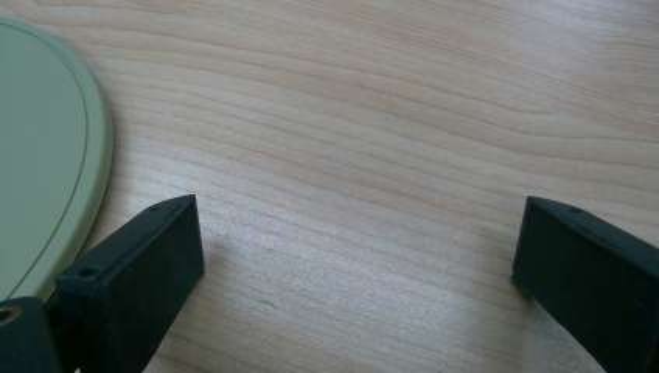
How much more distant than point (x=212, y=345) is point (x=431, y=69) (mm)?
46 mm

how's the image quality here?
a bit soft and grainy

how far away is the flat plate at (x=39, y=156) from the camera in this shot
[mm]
105 mm

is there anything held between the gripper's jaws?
no, the gap between the jaws is empty.

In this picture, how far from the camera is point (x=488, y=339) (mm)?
89 mm

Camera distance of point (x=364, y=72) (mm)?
133 mm

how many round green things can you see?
there's one, partly in view at the left.

